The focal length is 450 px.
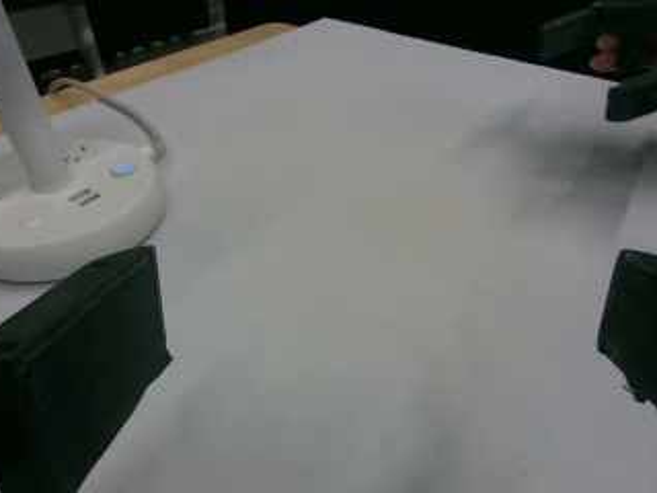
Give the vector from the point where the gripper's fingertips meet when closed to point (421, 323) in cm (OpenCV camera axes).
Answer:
(3.7, 3.3, 11.9)

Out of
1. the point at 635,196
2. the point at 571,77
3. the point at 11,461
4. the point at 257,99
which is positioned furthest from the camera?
the point at 571,77

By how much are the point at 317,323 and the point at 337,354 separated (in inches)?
0.85

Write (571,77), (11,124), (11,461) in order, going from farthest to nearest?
(571,77) > (11,124) > (11,461)

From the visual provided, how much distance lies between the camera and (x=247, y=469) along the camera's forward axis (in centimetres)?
17.5

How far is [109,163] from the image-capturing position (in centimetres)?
28.6

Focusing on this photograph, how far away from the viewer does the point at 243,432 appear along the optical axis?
0.187 metres

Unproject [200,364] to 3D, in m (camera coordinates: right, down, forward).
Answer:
(-0.060, 0.056, 0.211)

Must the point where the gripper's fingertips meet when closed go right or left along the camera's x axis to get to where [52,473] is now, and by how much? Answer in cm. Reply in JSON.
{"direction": "left", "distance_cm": 5.1}

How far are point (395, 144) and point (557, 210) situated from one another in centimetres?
13.8

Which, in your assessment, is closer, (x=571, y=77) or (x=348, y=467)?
(x=348, y=467)

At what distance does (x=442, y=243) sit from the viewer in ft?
0.922

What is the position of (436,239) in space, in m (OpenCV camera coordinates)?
(0.069, -0.005, 0.283)

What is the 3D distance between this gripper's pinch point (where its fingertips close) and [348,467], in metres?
0.103

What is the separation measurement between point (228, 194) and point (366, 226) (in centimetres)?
10.1

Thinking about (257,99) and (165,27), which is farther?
(165,27)

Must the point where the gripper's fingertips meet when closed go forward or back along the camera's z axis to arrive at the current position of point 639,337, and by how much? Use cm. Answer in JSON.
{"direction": "back", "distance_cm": 3.5}

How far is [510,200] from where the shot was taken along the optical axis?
12.48 inches

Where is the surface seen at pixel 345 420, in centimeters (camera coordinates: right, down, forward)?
(0.8, 7.5, 19.2)

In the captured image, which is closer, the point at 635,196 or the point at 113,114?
the point at 635,196

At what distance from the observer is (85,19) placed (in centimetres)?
160.3

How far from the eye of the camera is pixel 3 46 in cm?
21.4

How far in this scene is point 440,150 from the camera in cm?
36.9

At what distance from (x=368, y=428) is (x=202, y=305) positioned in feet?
0.354

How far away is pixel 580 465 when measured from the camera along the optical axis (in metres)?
0.178

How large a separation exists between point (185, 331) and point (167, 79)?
340 mm
